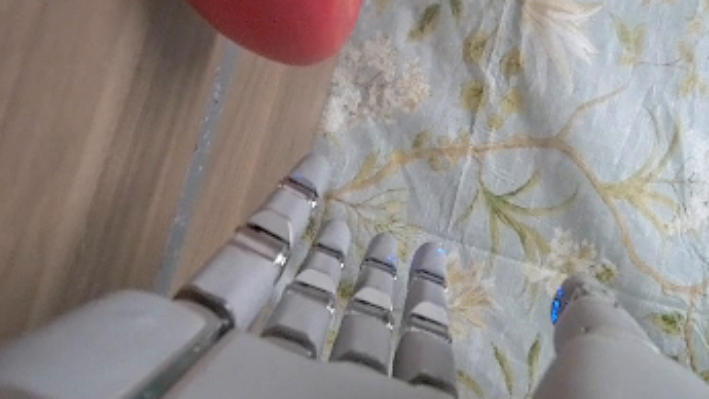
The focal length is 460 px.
Q: Tell me the distance from the viewpoint to the surface at (654, 179).
A: That's 49.3 centimeters.
Q: The surface at (549, 348) is how far from the camera?
A: Looks like 49.4 centimeters.
Q: Along the viewing direction, how far away is the surface at (237, 13)?
A: Around 17.6 centimeters.
Q: Is it the case that the surface at (455, 91) is closer to the camera than the surface at (75, 182)? Answer yes or no.
A: no
Q: Give the depth of the surface at (498, 239) relative to the camera.
A: Its depth is about 50.6 centimeters.
Q: Where along the depth axis is the surface at (568, 40), counting from the camera?
A: Its depth is about 50.3 centimeters.
Q: How far would I have to move to get from the surface at (455, 91) to the surface at (237, 13) in a straight line?
A: It's about 38.2 centimeters.
